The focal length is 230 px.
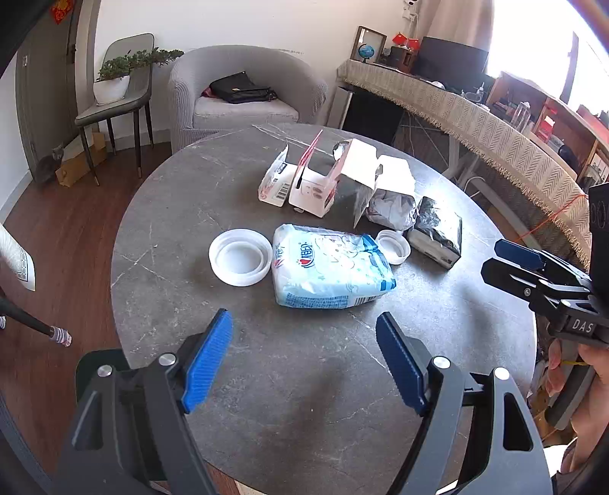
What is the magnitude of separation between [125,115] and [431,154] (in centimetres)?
205.1

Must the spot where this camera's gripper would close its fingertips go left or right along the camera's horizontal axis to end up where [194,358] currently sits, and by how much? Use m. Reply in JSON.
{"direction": "left", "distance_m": 0.040}

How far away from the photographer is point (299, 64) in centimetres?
91.6

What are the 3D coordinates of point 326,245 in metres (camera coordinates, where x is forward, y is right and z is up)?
(0.150, 0.015, 0.005)

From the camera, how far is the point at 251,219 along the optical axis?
0.181 metres

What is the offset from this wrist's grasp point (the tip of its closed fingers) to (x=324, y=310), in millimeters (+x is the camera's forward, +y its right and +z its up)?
(10, 14, -1)

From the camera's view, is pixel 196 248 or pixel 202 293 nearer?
pixel 202 293

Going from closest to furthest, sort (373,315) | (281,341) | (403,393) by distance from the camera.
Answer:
(403,393) → (281,341) → (373,315)

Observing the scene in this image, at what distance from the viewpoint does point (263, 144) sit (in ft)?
0.913

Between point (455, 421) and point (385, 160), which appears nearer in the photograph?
point (455, 421)

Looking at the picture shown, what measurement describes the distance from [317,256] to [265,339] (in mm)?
58

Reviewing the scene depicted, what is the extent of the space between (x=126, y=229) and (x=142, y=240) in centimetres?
2.3

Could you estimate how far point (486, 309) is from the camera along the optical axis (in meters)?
0.166

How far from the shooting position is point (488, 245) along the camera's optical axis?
0.794ft

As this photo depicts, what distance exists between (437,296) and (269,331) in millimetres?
135

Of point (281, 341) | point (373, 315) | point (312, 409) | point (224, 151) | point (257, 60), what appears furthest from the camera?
point (257, 60)

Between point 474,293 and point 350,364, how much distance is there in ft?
0.492

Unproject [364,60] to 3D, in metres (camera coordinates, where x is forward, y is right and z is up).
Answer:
(1.176, 0.433, 1.332)

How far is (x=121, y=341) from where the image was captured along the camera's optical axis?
0.096 m

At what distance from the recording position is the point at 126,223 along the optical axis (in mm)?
151

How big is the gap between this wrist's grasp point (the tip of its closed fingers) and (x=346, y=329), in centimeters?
2.9

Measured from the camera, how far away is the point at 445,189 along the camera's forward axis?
12.61 inches

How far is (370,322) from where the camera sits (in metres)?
0.140

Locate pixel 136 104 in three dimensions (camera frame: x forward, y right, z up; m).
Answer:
(0.721, -0.782, 0.696)

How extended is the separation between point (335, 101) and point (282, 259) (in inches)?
65.04

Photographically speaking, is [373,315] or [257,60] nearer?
[373,315]

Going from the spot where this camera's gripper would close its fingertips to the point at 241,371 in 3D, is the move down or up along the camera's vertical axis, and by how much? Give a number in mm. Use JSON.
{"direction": "down", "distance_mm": 26}
